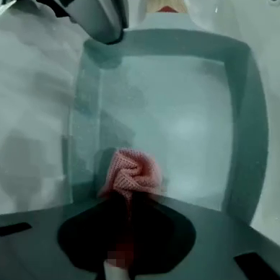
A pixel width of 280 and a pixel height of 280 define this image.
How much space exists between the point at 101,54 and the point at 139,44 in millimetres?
44

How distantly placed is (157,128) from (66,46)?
156 millimetres

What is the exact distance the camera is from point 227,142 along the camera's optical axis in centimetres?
9.6

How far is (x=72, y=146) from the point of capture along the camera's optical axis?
8.3cm

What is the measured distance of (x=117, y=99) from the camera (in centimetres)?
10.9

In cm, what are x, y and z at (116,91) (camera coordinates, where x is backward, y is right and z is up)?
(-10.9, -2.5, 5.3)

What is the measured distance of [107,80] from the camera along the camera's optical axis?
0.110m

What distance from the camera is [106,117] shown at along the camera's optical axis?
0.111 m

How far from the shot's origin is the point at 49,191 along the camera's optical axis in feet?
0.299

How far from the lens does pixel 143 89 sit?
10.6cm

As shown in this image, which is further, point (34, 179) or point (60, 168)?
point (60, 168)

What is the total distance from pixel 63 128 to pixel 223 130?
0.574 feet

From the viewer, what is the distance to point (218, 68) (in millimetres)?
94

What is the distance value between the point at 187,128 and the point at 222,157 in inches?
1.83

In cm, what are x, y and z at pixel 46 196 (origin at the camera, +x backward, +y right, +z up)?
(-8.7, -10.1, -6.3)
